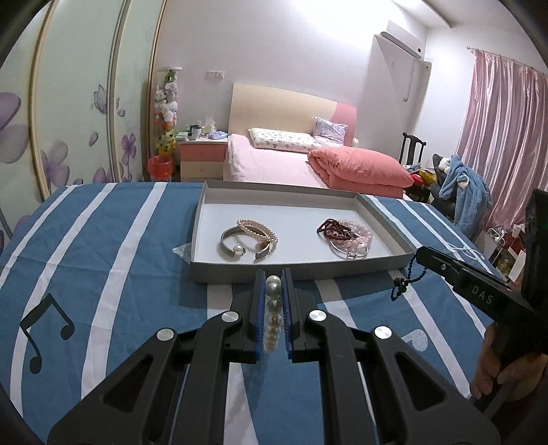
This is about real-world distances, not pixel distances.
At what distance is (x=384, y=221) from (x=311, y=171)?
1246mm

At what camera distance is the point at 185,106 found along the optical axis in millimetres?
1817

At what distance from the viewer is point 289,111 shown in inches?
80.76

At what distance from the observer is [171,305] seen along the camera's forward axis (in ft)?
0.623

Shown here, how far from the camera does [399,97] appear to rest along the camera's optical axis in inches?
88.34

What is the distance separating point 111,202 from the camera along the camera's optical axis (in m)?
0.317

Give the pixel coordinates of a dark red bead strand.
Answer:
[330,228]

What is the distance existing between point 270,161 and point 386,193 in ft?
2.984

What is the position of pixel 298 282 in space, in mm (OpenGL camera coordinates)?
(31, -73, -250)

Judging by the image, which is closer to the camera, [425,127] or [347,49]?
[347,49]

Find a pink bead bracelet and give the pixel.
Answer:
(359, 236)

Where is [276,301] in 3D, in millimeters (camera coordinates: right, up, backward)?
(1, -45, -114)

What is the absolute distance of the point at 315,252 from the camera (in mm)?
304

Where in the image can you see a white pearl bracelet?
(273, 308)

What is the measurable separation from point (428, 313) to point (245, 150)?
5.550 feet

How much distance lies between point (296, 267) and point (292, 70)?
2354 millimetres

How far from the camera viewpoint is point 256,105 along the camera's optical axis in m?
1.944

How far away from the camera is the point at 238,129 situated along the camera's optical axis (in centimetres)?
203.0

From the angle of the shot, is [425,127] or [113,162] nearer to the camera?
[113,162]

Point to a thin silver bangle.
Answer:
(348,254)

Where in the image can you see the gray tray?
[294,268]

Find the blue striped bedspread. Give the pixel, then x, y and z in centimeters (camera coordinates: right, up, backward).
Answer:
(102, 274), at (-21.1, -6.4, -19.2)

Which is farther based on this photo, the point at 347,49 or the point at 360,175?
the point at 347,49
